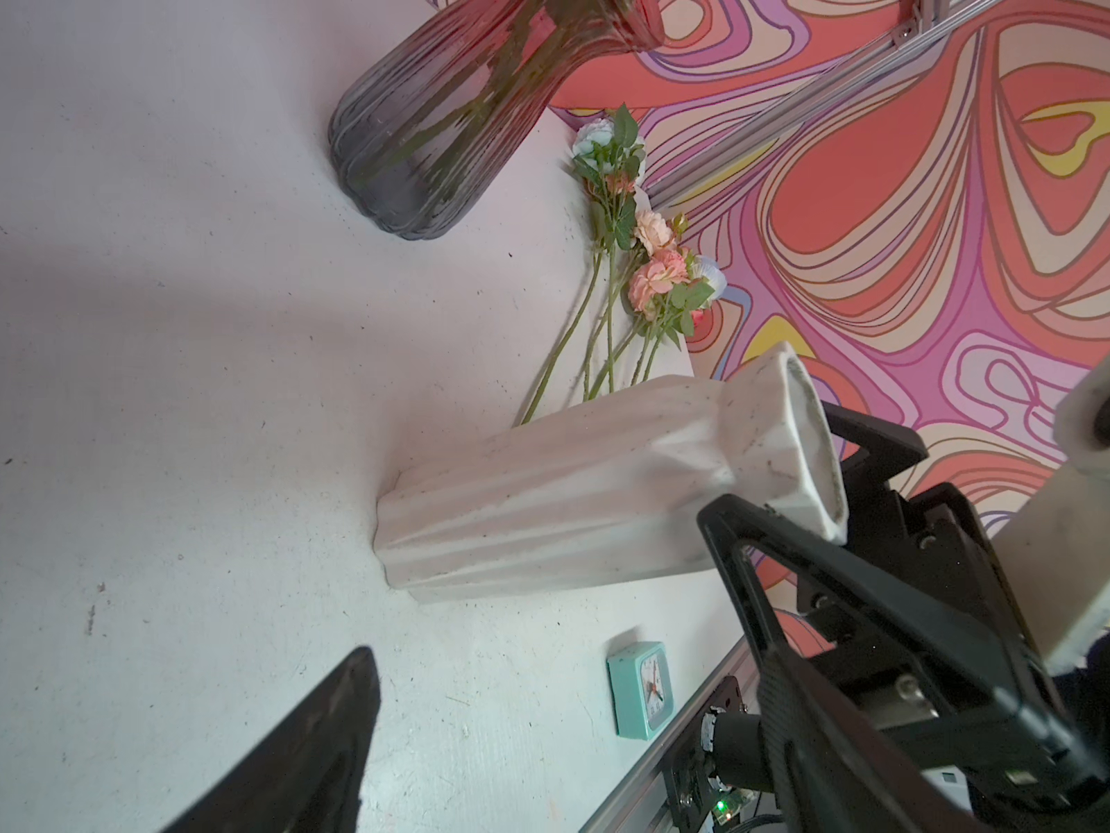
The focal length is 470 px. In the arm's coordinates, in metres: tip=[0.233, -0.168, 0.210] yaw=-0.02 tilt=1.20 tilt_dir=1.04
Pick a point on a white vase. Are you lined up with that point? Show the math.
White vase: at (568, 505)
Going straight down, the gripper lands at: (205, 680)
Gap right in the image ≈ 0.068 m
Gap up in the image ≈ 0.059 m
Image right, in the arm's axes = (cos(yaw), sin(yaw)) = (cos(-0.02), sin(-0.02)) = (1.000, -0.020)
Image up, in the arm's axes = (-sin(yaw), cos(yaw)) = (0.020, 1.000)
Move = gap right * image right + gap up * image up = 0.068 * (1.000, -0.020) + 0.059 * (0.020, 1.000) = (0.069, 0.058) m
New position = tip + move = (0.233, -0.168) + (0.069, 0.058) = (0.302, -0.110) m
Distance to move = sqrt(0.069^2 + 0.058^2) = 0.090 m
Lined up (within 0.02 m)? 0.090 >= 0.02, so no
